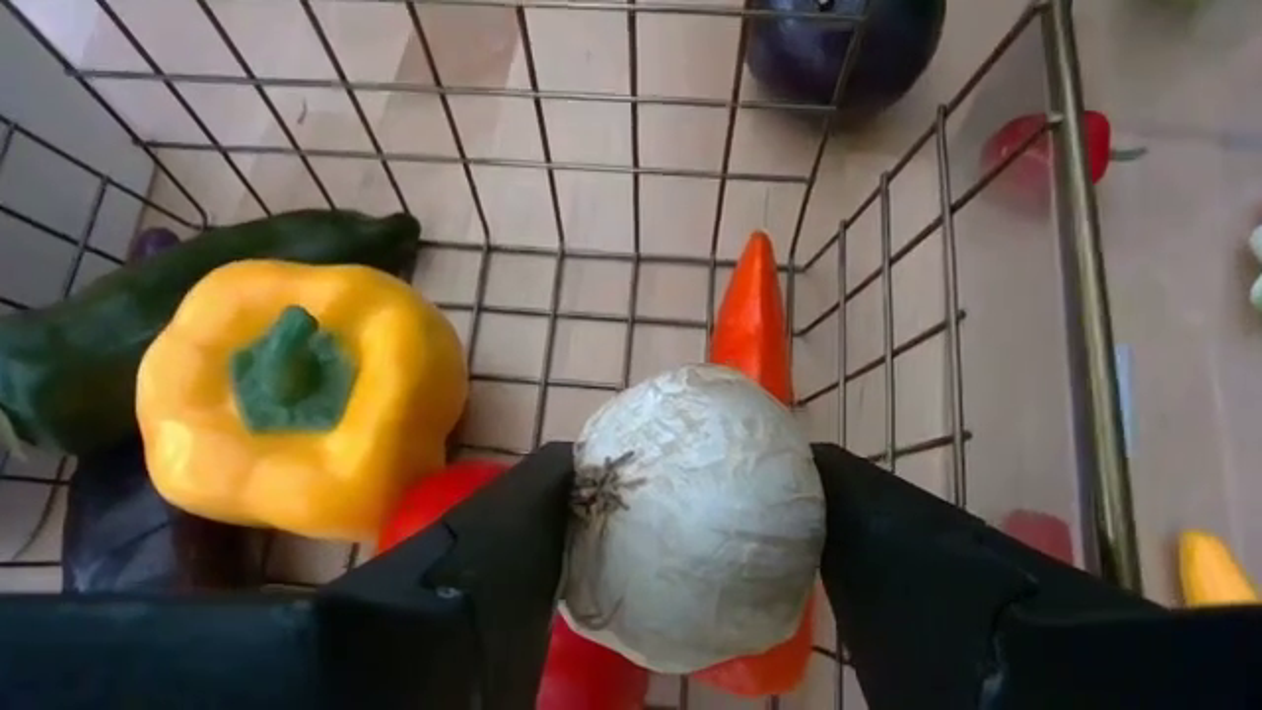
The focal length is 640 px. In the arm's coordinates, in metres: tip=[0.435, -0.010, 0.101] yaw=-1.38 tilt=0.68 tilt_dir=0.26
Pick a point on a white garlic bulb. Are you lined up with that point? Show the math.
White garlic bulb: at (691, 517)
Going straight down, the gripper lands at: (695, 473)
Error right in the image ≈ -0.002 m
Error up in the image ≈ -0.009 m
Image right, in the arm's axes = (cos(yaw), sin(yaw)) = (cos(-1.38), sin(-1.38)) = (0.190, -0.982)
Image up, in the arm's axes = (-sin(yaw), cos(yaw)) = (0.982, 0.190)
Move = error right × image right + error up × image up = -0.002 × (0.190, -0.982) + (-0.009) × (0.982, 0.190) = (-0.009, 0.000) m
Goal = tip + move = (0.435, -0.010) + (-0.009, 0.000) = (0.426, -0.010) m
Distance to move = √((-0.009)² + 0.000²) = 0.009 m
Lined up (within 0.02 m)? 0.009 < 0.02, so yes
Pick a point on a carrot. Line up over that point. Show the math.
Carrot: at (750, 326)
Going straight down, the gripper lands at: (695, 473)
Error right in the image ≈ 0.020 m
Error up in the image ≈ 0.055 m
Image right, in the arm's axes = (cos(yaw), sin(yaw)) = (cos(-1.38), sin(-1.38)) = (0.190, -0.982)
Image up, in the arm's axes = (-sin(yaw), cos(yaw)) = (0.982, 0.190)
Move = error right × image right + error up × image up = 0.020 × (0.190, -0.982) + 0.055 × (0.982, 0.190) = (0.058, -0.009) m
Goal = tip + move = (0.435, -0.010) + (0.058, -0.009) = (0.493, -0.019) m
Distance to move = √(0.058² + (-0.009)²) = 0.059 m
Lined up already (within 0.02 m)? 0.059 ≥ 0.02, so no
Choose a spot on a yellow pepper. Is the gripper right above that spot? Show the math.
Yellow pepper: at (298, 397)
Going straight down, the gripper lands at: (695, 473)
Error right in the image ≈ -0.094 m
Error up in the image ≈ 0.024 m
Image right, in the arm's axes = (cos(yaw), sin(yaw)) = (cos(-1.38), sin(-1.38)) = (0.190, -0.982)
Image up, in the arm's axes = (-sin(yaw), cos(yaw)) = (0.982, 0.190)
Move = error right × image right + error up × image up = -0.094 × (0.190, -0.982) + 0.024 × (0.982, 0.190) = (0.006, 0.097) m
Goal = tip + move = (0.435, -0.010) + (0.006, 0.097) = (0.441, 0.087) m
Distance to move = √(0.006² + 0.097²) = 0.097 m
Lined up (within 0.02 m)? 0.097 ≥ 0.02, so no
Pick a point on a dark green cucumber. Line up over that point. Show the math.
Dark green cucumber: at (119, 326)
Going straight down, the gripper lands at: (695, 473)
Error right in the image ≈ -0.153 m
Error up in the image ≈ 0.047 m
Image right, in the arm's axes = (cos(yaw), sin(yaw)) = (cos(-1.38), sin(-1.38)) = (0.190, -0.982)
Image up, in the arm's axes = (-sin(yaw), cos(yaw)) = (0.982, 0.190)
Move = error right × image right + error up × image up = -0.153 × (0.190, -0.982) + 0.047 × (0.982, 0.190) = (0.017, 0.159) m
Goal = tip + move = (0.435, -0.010) + (0.017, 0.159) = (0.452, 0.149) m
Distance to move = √(0.017² + 0.159²) = 0.160 m
Lined up already (within 0.02 m)? 0.160 ≥ 0.02, so no
